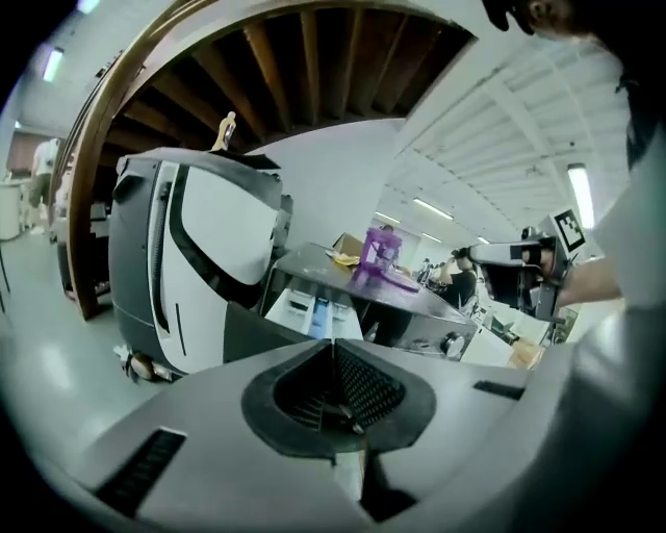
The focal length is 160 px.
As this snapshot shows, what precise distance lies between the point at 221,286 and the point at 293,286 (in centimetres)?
31.3

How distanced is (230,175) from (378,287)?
518 mm

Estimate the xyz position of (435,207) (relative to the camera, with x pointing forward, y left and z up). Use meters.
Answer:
(3.598, -2.697, 1.493)

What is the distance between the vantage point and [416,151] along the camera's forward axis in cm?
198.9

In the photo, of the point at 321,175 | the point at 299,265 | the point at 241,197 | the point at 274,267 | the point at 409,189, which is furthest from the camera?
the point at 409,189

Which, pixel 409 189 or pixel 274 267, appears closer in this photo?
pixel 274 267

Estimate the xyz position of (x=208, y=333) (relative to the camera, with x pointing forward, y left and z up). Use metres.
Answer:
(0.436, 0.430, -0.241)

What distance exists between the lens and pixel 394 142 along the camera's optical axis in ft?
4.755

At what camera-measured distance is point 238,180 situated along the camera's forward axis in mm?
383

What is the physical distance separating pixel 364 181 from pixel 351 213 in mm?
382

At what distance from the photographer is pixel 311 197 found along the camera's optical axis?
4.981 ft

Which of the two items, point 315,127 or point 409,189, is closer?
point 315,127

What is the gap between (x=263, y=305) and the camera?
0.309 m

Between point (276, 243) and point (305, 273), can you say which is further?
point (276, 243)

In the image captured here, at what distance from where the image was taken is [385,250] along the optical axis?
619 millimetres

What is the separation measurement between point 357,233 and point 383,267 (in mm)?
1099

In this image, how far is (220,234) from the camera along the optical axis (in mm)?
398

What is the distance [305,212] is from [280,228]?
0.450m

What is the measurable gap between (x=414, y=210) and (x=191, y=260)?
4738 millimetres

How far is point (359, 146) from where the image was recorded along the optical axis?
4.686 ft

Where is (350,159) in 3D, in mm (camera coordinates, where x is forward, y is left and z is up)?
(1460, -178, 1088)

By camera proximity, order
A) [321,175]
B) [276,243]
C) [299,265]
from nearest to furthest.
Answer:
[299,265] < [276,243] < [321,175]

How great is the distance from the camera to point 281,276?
0.973 feet
